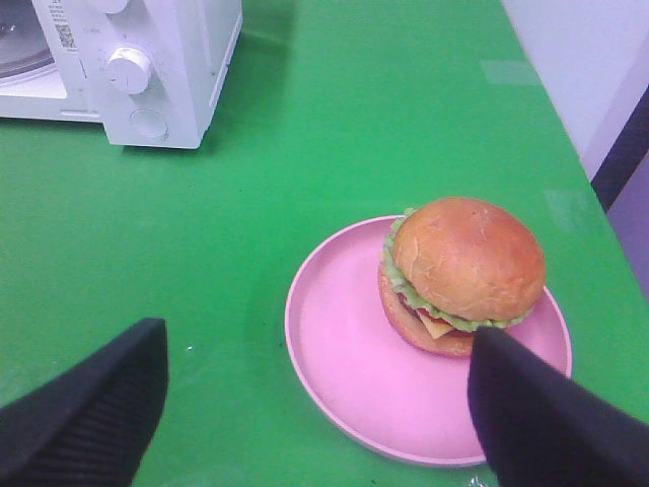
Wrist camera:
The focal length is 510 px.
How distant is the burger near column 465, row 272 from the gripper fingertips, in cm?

22.6

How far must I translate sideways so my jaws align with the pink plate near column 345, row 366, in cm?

right 1.9

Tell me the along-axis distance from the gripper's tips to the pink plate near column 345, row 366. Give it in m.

0.209

